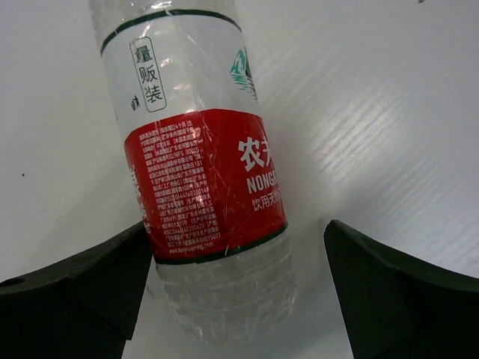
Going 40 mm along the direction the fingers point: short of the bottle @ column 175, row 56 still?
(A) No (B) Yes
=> (A)
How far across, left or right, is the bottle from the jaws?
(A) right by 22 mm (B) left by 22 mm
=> (B)
